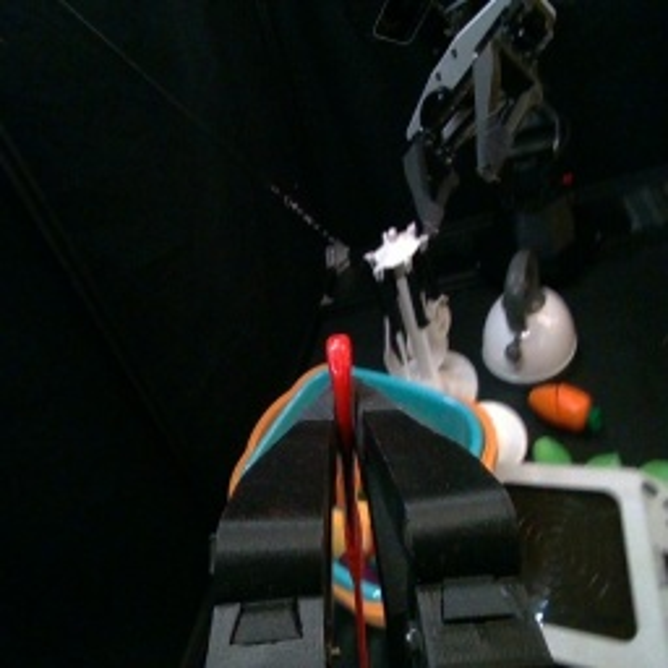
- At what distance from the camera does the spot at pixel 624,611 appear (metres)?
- Looks like 0.334 m.
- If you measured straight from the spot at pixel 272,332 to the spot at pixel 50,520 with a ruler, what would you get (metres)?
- 0.417 m or so.
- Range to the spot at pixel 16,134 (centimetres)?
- Estimated at 38.4 cm.
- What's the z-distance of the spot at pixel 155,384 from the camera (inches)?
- 19.4 in, roughly.
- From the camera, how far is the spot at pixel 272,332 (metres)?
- Its depth is about 0.738 m.
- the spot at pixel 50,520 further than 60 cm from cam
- no
